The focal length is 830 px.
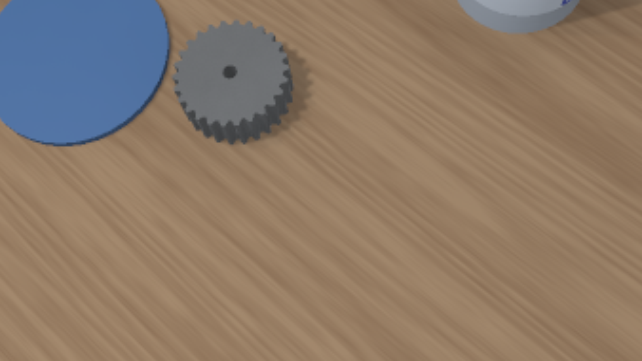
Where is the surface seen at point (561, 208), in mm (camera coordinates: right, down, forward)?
(97, 11, 354)

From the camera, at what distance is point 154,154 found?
0.374 metres

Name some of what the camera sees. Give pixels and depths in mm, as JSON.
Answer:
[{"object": "gear", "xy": [234, 82], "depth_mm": 360}, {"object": "coaster", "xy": [75, 56], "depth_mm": 390}]

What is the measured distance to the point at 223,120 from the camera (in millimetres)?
354

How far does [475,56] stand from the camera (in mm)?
379

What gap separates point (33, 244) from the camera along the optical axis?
0.364 meters

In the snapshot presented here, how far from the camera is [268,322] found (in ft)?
1.133

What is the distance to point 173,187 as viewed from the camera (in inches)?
14.50

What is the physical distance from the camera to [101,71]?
1.267 feet

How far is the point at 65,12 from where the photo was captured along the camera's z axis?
39.8 centimetres
